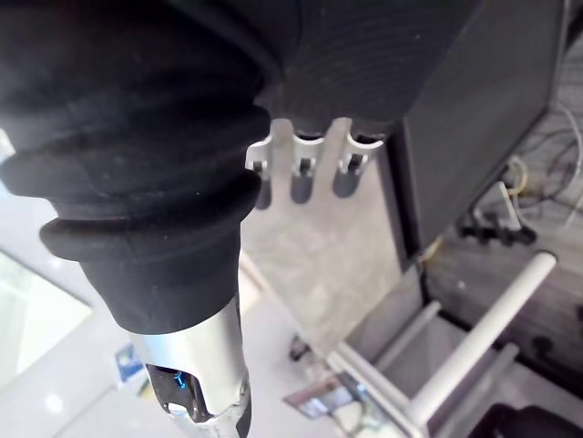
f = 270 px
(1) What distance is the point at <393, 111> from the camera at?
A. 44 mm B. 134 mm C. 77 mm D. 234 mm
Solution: C. 77 mm
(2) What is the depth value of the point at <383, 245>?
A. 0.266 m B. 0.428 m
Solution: A. 0.266 m
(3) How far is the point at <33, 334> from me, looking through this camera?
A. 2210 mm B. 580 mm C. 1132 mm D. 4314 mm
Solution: B. 580 mm
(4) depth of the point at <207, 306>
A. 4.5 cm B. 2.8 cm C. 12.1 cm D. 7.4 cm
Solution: D. 7.4 cm
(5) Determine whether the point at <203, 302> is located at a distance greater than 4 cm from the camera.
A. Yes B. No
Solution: A. Yes
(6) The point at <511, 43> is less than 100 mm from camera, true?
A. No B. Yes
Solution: A. No
